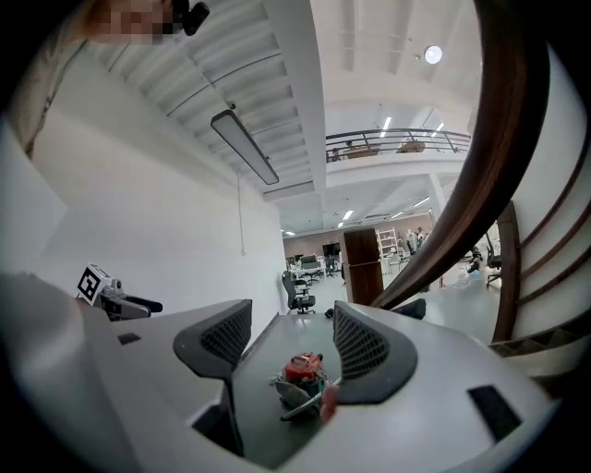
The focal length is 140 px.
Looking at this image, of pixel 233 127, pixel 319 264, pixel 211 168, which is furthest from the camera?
pixel 319 264

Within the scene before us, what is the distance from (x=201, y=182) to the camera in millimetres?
1287

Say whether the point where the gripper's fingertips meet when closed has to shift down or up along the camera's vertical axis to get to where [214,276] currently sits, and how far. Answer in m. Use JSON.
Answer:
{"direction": "down", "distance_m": 0.378}

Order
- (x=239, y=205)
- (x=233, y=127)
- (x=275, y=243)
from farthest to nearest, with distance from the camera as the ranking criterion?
1. (x=275, y=243)
2. (x=239, y=205)
3. (x=233, y=127)

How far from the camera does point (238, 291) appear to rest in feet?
5.30

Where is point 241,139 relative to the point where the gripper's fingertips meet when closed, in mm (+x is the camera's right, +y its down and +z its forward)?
(-452, -878, 912)

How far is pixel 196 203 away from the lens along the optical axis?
1.20 m

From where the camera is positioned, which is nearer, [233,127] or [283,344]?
[233,127]

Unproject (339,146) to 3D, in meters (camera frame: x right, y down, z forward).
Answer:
(1.019, -2.024, 2.796)

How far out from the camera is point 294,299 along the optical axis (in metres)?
2.90

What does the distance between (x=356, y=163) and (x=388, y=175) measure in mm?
670

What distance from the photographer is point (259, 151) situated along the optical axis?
4.035ft

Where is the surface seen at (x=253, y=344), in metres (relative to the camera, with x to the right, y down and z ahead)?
(-0.571, 1.514, 1.594)

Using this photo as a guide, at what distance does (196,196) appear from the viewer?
1.20 m

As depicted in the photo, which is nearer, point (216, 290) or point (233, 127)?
point (233, 127)

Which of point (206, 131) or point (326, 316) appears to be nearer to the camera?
point (206, 131)

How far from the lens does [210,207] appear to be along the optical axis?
138.7cm

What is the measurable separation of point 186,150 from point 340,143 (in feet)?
9.86

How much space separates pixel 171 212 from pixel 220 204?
2.254ft

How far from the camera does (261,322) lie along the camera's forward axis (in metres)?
1.96

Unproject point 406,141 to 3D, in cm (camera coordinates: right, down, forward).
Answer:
(267.7, -222.5, 242.1)

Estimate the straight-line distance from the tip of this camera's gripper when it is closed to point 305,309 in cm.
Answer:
328.2

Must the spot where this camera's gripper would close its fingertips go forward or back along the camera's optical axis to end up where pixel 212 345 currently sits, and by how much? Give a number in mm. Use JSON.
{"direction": "back", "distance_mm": 59}

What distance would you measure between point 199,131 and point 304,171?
66.88 inches

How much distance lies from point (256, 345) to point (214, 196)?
2038 millimetres

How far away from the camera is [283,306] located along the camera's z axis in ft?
9.95

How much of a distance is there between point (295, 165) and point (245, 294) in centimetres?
209.0
